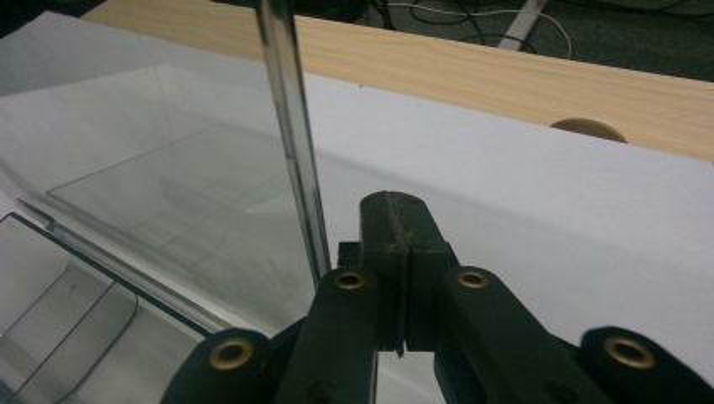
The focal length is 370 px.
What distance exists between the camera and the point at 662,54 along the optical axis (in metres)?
1.12

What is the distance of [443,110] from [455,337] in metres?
0.19

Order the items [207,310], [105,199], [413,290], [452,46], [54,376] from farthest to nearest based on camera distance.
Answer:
1. [452,46]
2. [105,199]
3. [54,376]
4. [207,310]
5. [413,290]

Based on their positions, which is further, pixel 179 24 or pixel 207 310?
pixel 179 24

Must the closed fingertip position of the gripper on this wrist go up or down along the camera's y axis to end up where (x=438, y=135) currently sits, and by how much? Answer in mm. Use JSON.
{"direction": "up", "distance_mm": 46}

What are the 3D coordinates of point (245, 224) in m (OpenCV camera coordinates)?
(-0.061, 0.013, 0.201)

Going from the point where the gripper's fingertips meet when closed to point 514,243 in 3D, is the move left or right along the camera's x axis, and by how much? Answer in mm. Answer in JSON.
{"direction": "right", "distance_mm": 67}

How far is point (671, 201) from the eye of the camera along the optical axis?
0.17 meters

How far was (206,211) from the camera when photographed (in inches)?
8.30

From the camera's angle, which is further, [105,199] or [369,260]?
[105,199]

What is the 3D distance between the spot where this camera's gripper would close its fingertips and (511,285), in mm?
86

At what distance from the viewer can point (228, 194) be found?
0.695 ft

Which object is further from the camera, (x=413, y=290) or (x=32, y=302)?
(x=32, y=302)

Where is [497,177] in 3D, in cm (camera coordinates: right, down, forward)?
(7.6, -1.3, 19.7)

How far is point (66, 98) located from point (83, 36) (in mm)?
102

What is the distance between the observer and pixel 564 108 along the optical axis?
24.7 cm

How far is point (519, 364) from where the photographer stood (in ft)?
0.17

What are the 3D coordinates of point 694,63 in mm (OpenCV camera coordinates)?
(1001, -409, 1078)

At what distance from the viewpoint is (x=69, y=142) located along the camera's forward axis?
0.27 meters

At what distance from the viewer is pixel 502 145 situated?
0.684 ft

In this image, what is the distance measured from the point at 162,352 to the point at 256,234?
70 millimetres

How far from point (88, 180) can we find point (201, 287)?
128 mm

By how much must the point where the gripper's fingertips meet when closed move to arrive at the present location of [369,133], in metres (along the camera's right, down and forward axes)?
(0.000, -0.049, 0.117)

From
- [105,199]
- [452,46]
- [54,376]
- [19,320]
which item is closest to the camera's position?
[54,376]

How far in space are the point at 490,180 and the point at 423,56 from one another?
150mm

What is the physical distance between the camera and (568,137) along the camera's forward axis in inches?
8.03

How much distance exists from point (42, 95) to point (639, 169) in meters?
0.44
